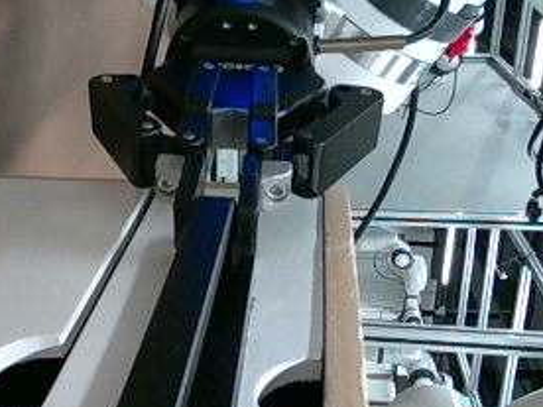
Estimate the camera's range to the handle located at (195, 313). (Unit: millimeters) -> Its depth is about 199 millimeters.
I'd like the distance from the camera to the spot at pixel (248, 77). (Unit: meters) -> It's about 0.344 meters away.
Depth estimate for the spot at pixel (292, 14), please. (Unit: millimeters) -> About 352 millimeters from the camera.
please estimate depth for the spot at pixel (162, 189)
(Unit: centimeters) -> It's roughly 34.1 centimeters from the lens.
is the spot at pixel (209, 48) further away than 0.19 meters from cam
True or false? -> True
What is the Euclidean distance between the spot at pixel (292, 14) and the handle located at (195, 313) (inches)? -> ~7.6 inches
